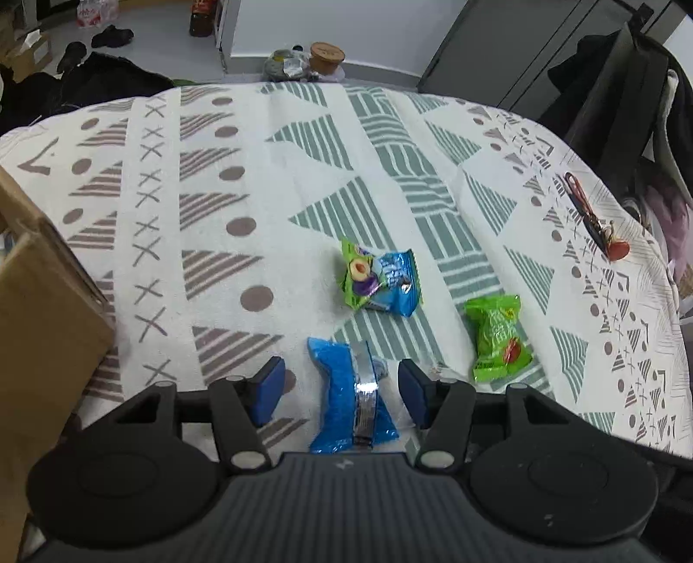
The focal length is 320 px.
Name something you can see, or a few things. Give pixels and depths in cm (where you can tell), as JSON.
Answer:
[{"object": "blue snack packet", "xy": [353, 398], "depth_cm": 14.0}, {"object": "green packet", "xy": [498, 338], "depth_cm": 18.8}, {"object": "green-and-blue packet", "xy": [379, 279], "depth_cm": 18.1}, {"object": "cardboard box", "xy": [39, 320]}, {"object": "patterned tablecloth", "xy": [208, 182], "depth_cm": 19.6}]

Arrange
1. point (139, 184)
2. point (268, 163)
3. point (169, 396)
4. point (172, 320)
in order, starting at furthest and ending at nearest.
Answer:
point (268, 163), point (139, 184), point (172, 320), point (169, 396)

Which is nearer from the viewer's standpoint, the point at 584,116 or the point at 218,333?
the point at 218,333

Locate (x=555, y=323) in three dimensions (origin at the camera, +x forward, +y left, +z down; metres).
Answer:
(0.237, -0.186, 0.031)

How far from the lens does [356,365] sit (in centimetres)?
15.2

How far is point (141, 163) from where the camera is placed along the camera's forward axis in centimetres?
19.0

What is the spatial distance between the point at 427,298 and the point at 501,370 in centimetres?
7.0

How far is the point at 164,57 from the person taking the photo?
3.044 feet

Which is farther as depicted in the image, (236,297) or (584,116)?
(584,116)

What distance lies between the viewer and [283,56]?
893mm

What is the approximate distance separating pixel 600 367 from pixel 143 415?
357mm

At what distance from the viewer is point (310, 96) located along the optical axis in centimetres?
27.5

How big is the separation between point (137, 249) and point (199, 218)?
43 mm

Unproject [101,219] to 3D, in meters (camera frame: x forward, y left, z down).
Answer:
(0.165, 0.160, -0.046)

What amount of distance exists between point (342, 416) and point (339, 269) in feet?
0.305

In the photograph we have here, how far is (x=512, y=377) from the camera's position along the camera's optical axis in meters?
0.204

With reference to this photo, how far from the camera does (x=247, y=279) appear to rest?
0.173m

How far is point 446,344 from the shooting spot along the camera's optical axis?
7.87 inches
